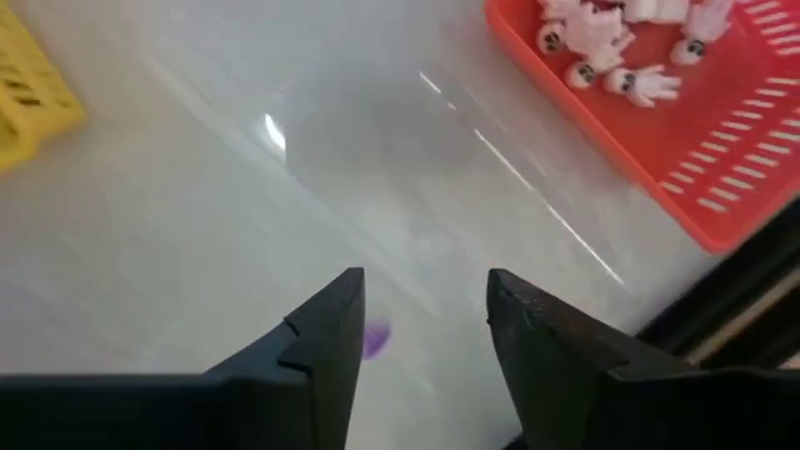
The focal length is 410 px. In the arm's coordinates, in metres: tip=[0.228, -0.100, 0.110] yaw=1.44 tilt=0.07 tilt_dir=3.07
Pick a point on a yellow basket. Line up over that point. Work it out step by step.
Yellow basket: pixel (43, 111)
Where the gripper would land: (417, 196)
Error right in the picture ≈ -0.152 m
Error up in the picture ≈ 0.046 m
Picture right, in the arm's axes = (cos(yaw), sin(yaw)) = (cos(1.44), sin(1.44)) = (0.130, 0.991)
Picture up, in the arm's axes = (-sin(yaw), cos(yaw)) = (-0.991, 0.130)
Move = error right × picture right + error up × picture up = -0.152 × (0.130, 0.991) + 0.046 × (-0.991, 0.130) = (-0.065, -0.145) m
Target = tip + move = (0.228, -0.100) + (-0.065, -0.145) = (0.163, -0.245) m
Length of the move = √((-0.065)² + (-0.145)²) = 0.159 m
Already lined up (within 0.02 m)? 0.159 ≥ 0.02, so no
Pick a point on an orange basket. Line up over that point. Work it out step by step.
Orange basket: pixel (706, 149)
Where the gripper would land: (417, 196)
Error right in the picture ≈ 0.151 m
Error up in the picture ≈ 0.026 m
Picture right, in the arm's axes = (cos(yaw), sin(yaw)) = (cos(1.44), sin(1.44)) = (0.130, 0.991)
Picture up, in the arm's axes = (-sin(yaw), cos(yaw)) = (-0.991, 0.130)
Move = error right × picture right + error up × picture up = 0.151 × (0.130, 0.991) + 0.026 × (-0.991, 0.130) = (-0.006, 0.153) m
Target = tip + move = (0.228, -0.100) + (-0.006, 0.153) = (0.222, 0.053) m
Length of the move = √((-0.006)² + 0.153²) = 0.153 m
Already lined up (within 0.02 m)? 0.153 ≥ 0.02, so no
